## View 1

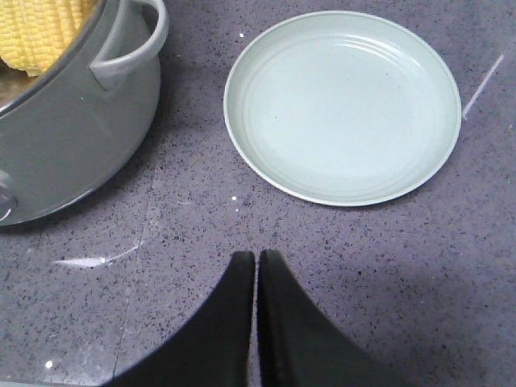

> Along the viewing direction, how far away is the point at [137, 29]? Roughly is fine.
Roughly 11 in from the viewpoint.
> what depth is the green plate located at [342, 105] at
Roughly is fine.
About 14 in.
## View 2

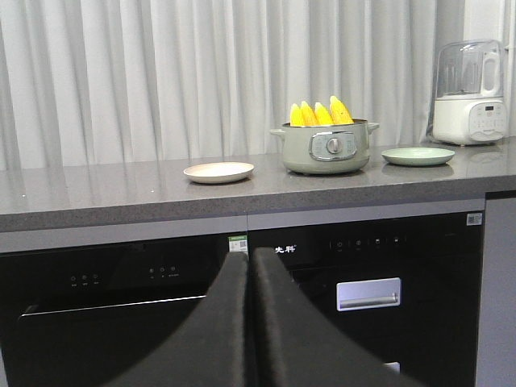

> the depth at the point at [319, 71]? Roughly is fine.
It's about 59 in away.
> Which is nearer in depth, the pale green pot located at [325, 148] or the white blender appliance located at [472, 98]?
The nearer one is the pale green pot.
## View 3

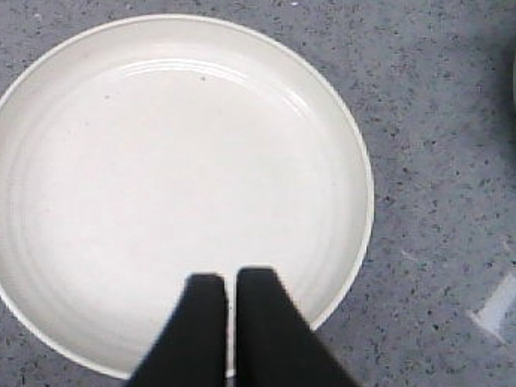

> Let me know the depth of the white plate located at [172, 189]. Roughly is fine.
About 15 in from the camera.
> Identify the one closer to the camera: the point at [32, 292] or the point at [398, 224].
I'd say the point at [32, 292].
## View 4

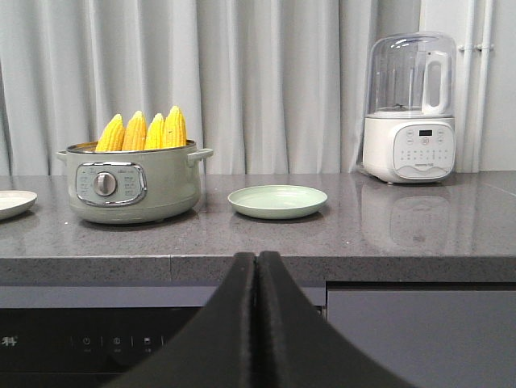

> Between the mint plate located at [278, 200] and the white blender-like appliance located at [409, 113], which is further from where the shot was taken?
The white blender-like appliance, it's more distant.
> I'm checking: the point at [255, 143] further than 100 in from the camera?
nope
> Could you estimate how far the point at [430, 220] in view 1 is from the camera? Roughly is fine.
I'd estimate 13 in.
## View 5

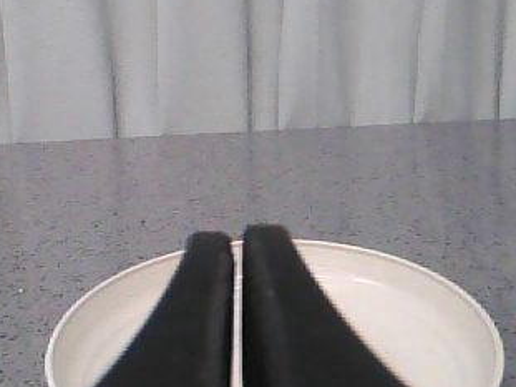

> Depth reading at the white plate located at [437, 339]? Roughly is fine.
15 in, roughly.
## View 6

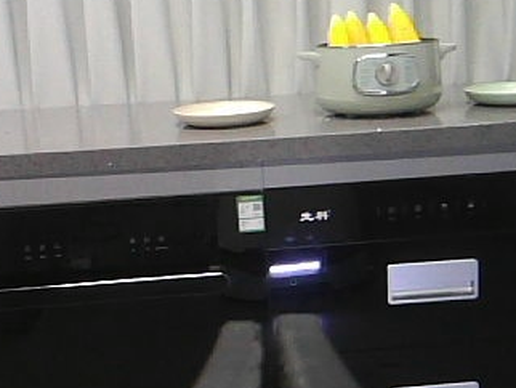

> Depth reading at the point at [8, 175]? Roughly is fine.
Approximately 51 in.
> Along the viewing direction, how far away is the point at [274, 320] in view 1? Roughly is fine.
The camera is 3 in from the point at [274, 320] in view 1.
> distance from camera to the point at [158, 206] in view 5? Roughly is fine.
The depth is 24 in.
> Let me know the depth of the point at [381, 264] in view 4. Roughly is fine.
It's 22 in away.
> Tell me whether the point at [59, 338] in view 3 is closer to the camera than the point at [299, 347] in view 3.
nope
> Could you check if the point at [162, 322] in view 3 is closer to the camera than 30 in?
yep
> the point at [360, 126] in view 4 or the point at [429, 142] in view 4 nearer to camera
The point at [429, 142] in view 4 is the nearer one.
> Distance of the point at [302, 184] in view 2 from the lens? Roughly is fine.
It's about 38 in away.
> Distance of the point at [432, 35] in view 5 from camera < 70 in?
yep
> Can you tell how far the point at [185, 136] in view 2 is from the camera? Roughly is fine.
It's 59 in away.
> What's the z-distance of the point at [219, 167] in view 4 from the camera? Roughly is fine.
Estimated at 47 in.
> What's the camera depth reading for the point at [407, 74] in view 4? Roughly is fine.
Around 39 in.
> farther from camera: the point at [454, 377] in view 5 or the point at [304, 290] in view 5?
The point at [454, 377] in view 5.
